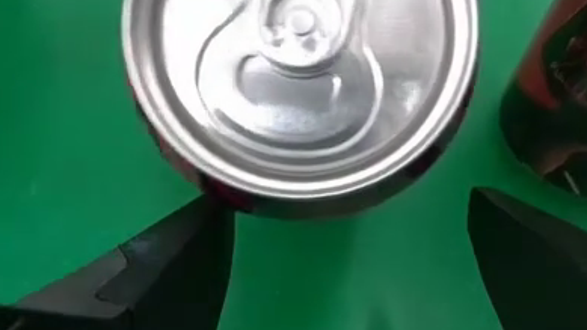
Question: left or right for the can @ (302,33)
A. right B. left
Answer: B

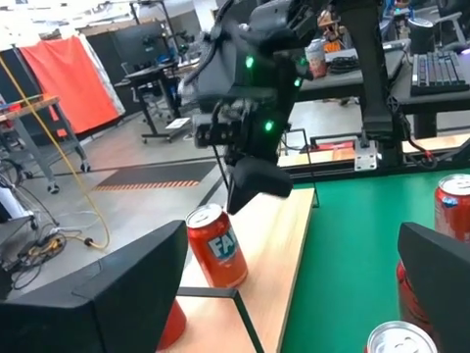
Question: left or right for the red can @ (213,241)
A. left B. right
Answer: A

